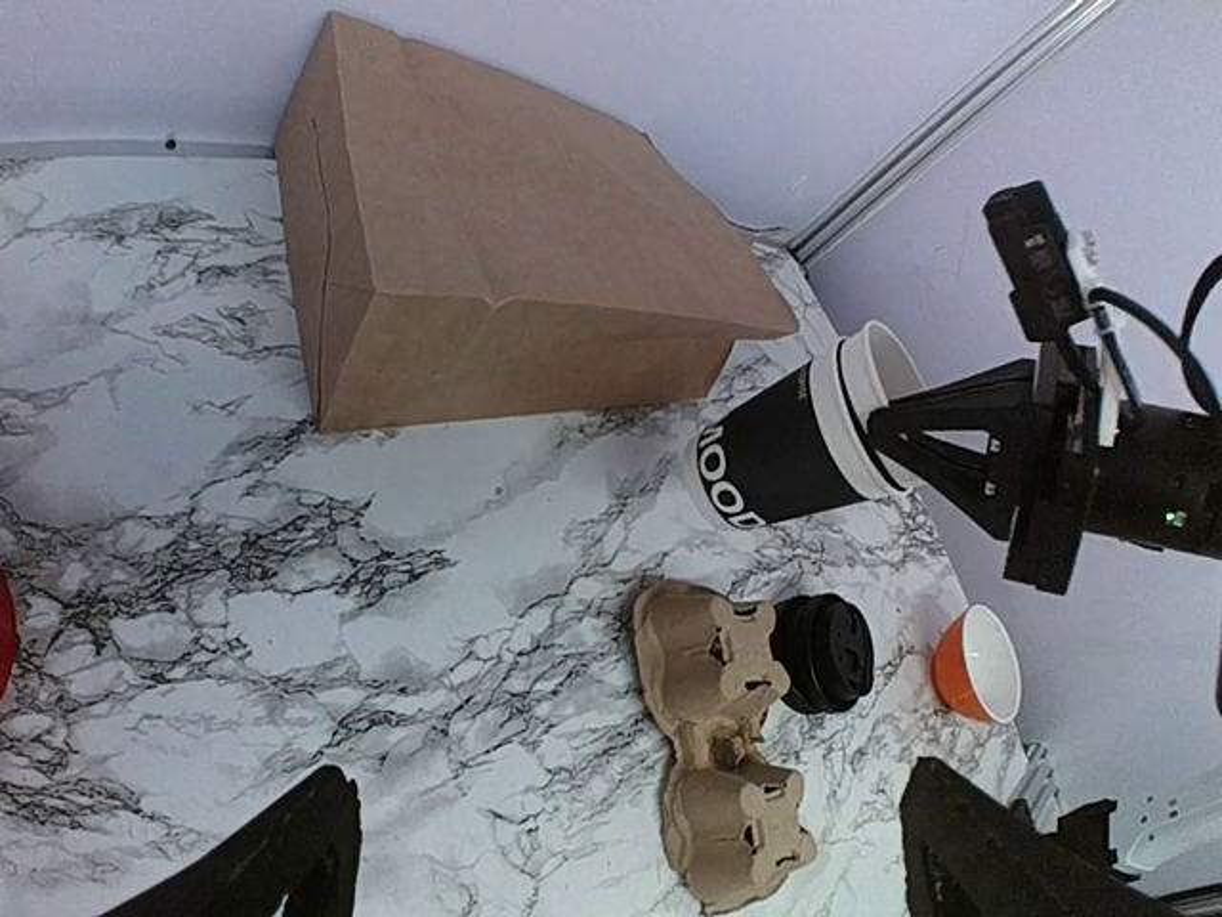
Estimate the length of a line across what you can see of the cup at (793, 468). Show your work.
True size ≈ 14.3 cm
Opposite edges: (715, 521), (922, 383)
Apparent size = √((922 − 715)² + (521 − 383)²) = 249 px
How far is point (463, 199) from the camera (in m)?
0.309
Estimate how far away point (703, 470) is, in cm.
36.3
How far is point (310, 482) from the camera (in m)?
0.313
